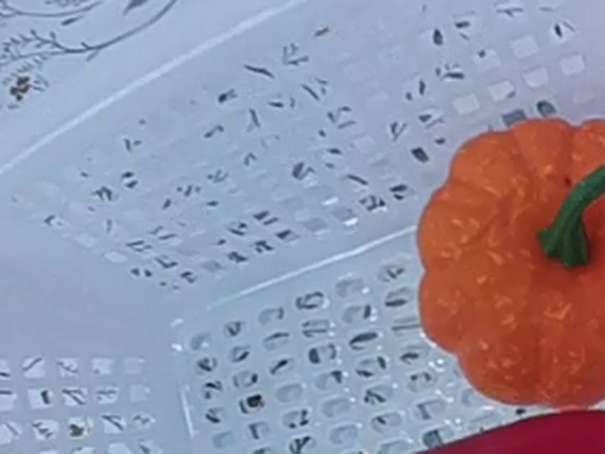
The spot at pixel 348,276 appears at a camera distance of 253 millimeters.
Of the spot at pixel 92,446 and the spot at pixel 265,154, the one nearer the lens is the spot at pixel 265,154.
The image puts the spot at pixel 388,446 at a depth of 234 millimeters.
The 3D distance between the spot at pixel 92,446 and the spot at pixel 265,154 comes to 121 millimeters.
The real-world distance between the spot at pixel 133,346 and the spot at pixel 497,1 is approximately 181 millimeters.
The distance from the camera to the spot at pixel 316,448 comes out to 244 millimeters.
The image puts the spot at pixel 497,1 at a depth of 161 millimeters.
